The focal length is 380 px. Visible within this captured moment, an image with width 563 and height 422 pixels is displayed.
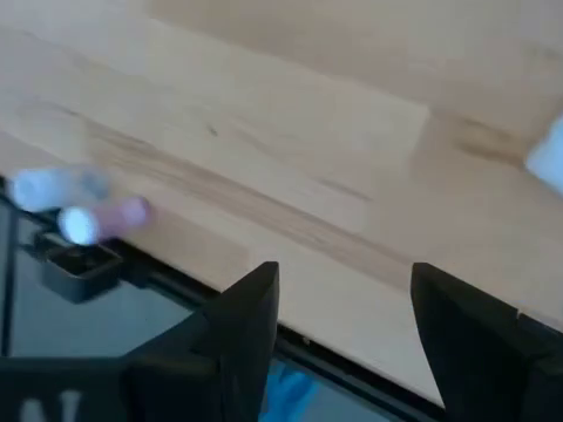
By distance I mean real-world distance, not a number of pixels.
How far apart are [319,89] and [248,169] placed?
0.259ft

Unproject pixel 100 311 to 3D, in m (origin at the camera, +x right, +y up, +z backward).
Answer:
(-0.183, -0.102, -0.402)

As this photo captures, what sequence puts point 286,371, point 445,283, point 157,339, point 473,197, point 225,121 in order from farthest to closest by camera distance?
point 286,371 → point 225,121 → point 473,197 → point 445,283 → point 157,339

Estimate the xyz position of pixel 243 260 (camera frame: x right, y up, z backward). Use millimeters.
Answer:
(-29, -39, -306)

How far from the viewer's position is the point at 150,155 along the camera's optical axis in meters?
0.322

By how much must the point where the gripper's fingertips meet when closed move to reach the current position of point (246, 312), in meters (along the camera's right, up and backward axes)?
(-0.026, -0.001, 0.036)

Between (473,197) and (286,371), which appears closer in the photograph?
(473,197)

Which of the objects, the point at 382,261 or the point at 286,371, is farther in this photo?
the point at 286,371

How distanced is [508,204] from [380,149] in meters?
0.084

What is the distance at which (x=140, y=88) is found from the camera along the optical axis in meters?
0.312

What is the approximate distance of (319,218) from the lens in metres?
0.271

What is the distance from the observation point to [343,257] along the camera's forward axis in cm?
27.0

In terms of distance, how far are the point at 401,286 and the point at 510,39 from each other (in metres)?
0.164

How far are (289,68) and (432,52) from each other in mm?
92

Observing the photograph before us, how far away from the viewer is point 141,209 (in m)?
0.328

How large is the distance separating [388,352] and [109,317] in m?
0.283

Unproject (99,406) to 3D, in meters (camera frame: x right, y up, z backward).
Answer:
(-0.017, -0.018, -0.037)

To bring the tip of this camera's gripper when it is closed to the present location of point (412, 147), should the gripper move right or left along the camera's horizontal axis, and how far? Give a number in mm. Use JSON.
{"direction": "right", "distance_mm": 63}

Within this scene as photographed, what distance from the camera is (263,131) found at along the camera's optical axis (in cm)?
27.5

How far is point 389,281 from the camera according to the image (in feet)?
0.848

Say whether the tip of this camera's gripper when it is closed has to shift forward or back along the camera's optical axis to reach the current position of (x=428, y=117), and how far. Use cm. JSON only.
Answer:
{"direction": "forward", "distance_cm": 11.8}

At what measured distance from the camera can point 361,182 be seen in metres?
0.252

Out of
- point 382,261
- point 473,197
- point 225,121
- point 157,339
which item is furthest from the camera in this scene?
point 225,121

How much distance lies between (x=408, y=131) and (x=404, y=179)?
1.20 inches

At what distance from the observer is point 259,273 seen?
0.305ft

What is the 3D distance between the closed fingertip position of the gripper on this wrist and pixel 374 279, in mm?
165

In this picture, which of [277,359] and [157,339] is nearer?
[157,339]
